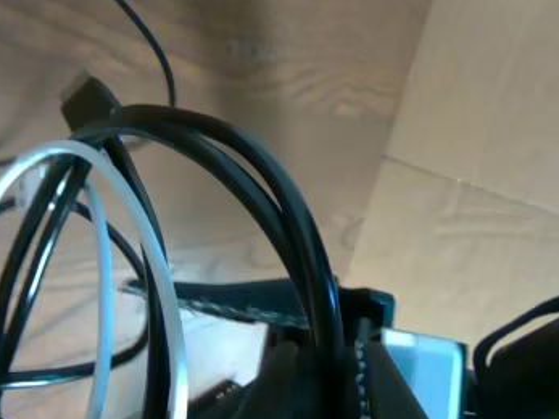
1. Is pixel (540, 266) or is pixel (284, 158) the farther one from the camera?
pixel (540, 266)
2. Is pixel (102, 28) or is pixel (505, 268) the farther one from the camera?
pixel (505, 268)
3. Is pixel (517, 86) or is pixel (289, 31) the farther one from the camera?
pixel (517, 86)
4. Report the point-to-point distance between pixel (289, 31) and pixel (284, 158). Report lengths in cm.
approximately 15.9 cm
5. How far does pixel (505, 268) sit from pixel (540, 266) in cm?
approximately 5.8 cm
